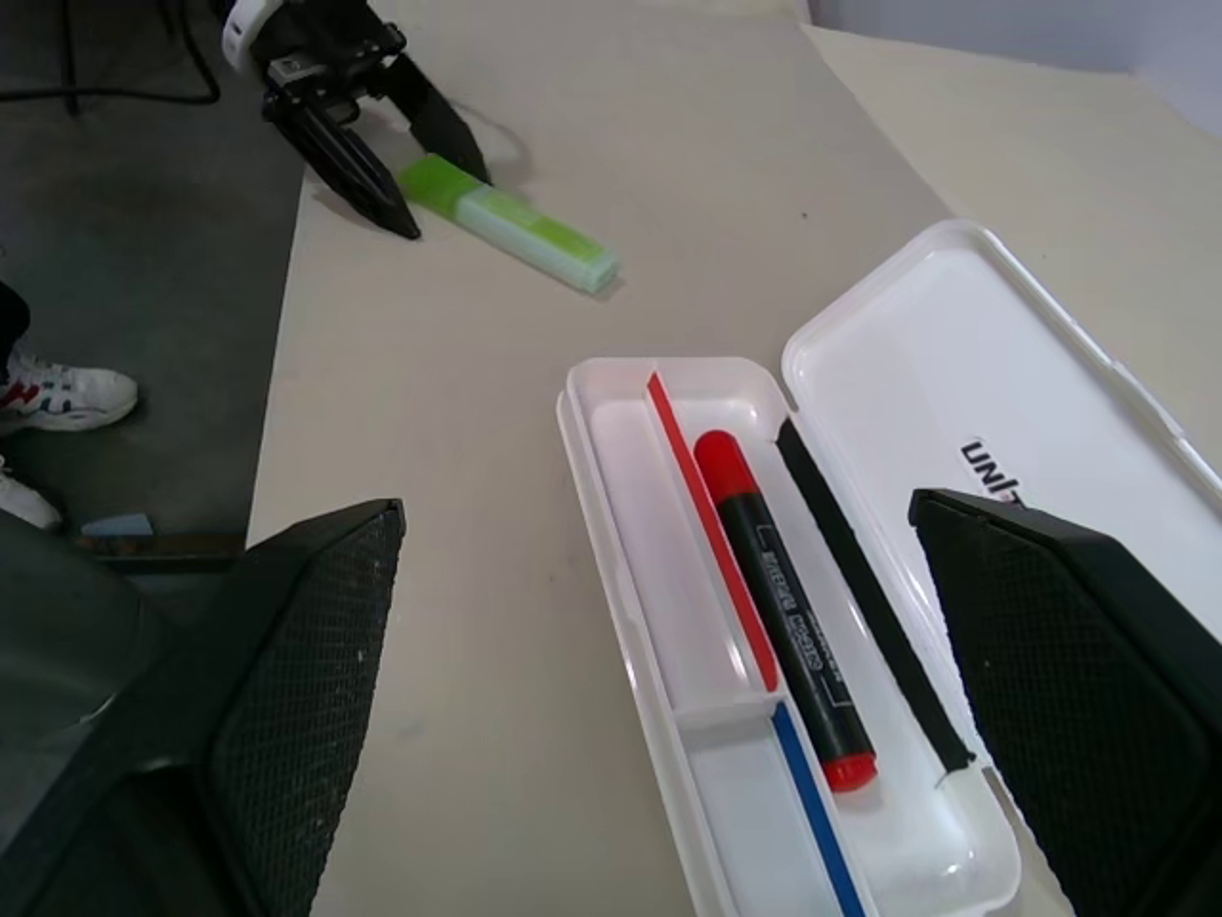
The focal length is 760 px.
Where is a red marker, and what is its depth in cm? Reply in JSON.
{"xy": [808, 663], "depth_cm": 22.5}
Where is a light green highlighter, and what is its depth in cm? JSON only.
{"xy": [485, 211], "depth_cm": 34.4}
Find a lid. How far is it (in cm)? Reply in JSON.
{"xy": [944, 373], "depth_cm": 26.1}
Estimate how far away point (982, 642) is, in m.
0.086
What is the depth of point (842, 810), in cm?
21.5
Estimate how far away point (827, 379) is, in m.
0.298
